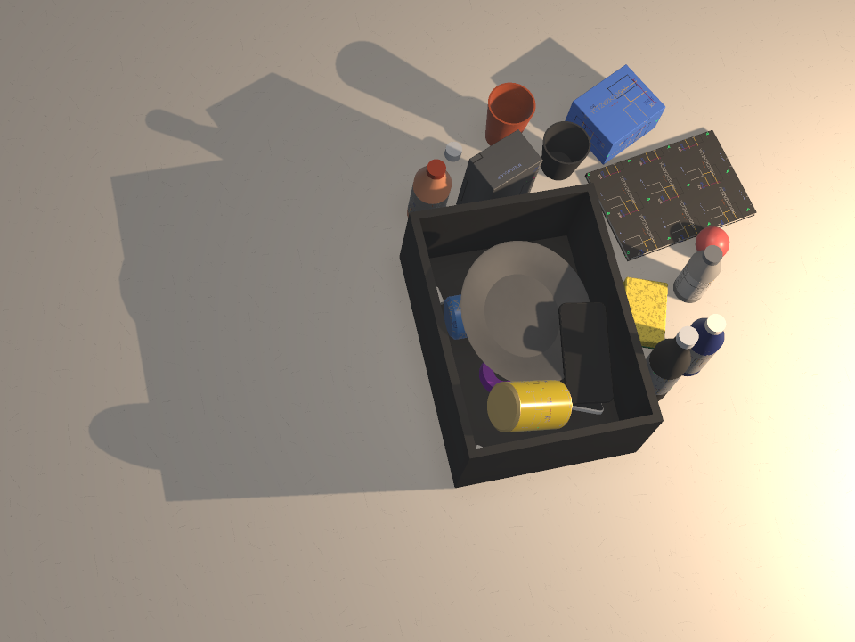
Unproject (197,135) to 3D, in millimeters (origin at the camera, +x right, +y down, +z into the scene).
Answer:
(-386, -310, 2432)

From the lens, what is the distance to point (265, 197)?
7.891 feet

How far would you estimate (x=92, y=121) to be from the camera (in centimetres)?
242.0

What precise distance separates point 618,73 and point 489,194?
1.213 feet

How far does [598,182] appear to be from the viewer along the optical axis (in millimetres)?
2471

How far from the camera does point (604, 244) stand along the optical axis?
225.3 cm

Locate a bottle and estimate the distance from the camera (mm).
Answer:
(430, 187), 2294 mm

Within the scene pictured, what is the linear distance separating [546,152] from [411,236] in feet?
0.994

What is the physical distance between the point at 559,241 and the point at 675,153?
0.270 metres

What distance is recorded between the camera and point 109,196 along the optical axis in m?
2.375

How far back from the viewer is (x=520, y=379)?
2.185m

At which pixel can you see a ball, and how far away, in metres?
(712, 239), 2.407 metres

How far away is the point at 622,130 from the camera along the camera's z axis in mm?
2441

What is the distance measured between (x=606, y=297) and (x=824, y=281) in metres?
0.434

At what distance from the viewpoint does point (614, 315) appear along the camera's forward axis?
7.421ft

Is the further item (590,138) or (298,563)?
(590,138)

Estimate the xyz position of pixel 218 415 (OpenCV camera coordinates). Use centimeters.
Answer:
(-32.6, 14.7, 226.2)

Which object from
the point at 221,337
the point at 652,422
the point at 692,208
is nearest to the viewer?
the point at 652,422

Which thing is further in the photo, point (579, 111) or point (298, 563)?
point (579, 111)
